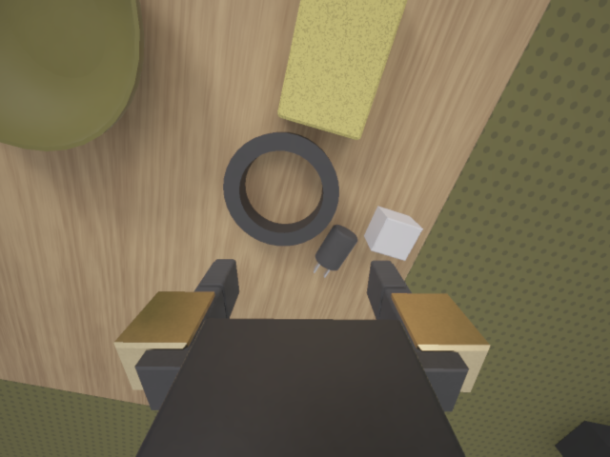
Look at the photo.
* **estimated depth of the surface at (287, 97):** 18.7 centimetres
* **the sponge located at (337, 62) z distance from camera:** 17.8 centimetres
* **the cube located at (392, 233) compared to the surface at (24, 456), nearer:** The cube located at (392, 233)
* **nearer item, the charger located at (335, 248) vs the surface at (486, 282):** The charger located at (335, 248)
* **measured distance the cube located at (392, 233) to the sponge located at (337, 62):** 14.4 centimetres
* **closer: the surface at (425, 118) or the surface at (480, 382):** The surface at (425, 118)
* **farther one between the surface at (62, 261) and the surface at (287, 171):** The surface at (62, 261)
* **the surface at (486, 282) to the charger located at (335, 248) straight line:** 107.1 centimetres
